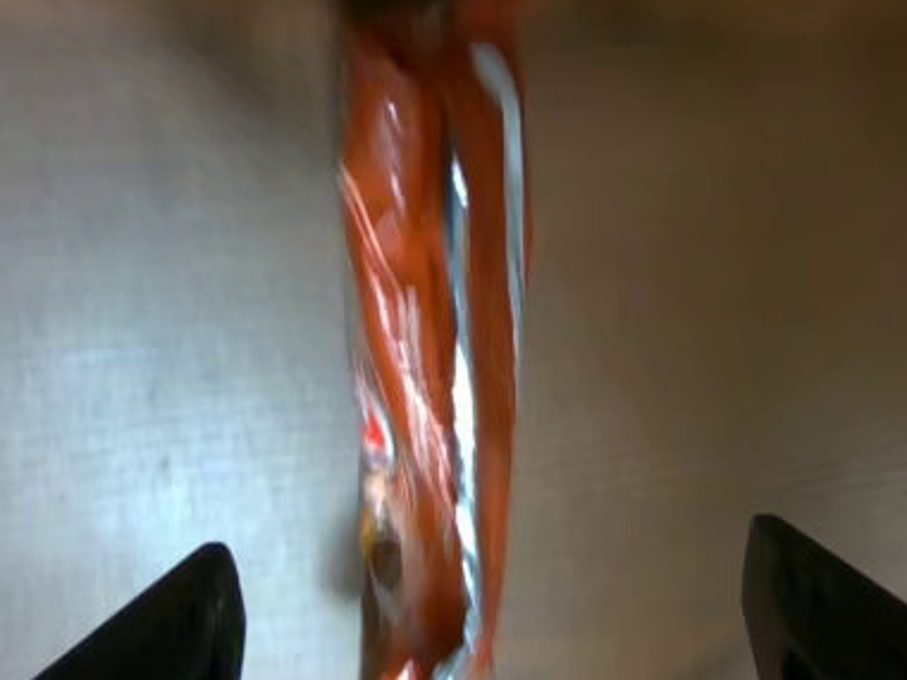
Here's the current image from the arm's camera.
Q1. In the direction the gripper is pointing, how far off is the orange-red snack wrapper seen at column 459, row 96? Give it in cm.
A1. Roughly 8.2 cm.

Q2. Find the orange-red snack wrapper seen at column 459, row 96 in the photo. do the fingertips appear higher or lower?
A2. Lower.

